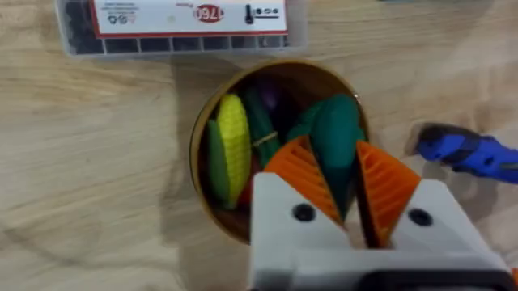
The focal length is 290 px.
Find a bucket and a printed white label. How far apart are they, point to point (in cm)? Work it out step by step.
Bucket: at (312, 83), depth: about 24.2 cm
Printed white label: at (197, 17), depth: about 23.5 cm
Offset in the image plane: about 10.6 cm
Depth offset = 24.2 - 23.5 = 0.7 cm
Distance = sqrt(offset in the image plane^2 + depth offset^2) = sqrt(10.6^2 + 0.7^2) = 10.6 cm
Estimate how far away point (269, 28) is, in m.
0.258
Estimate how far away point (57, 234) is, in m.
0.252
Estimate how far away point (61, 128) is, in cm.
24.0
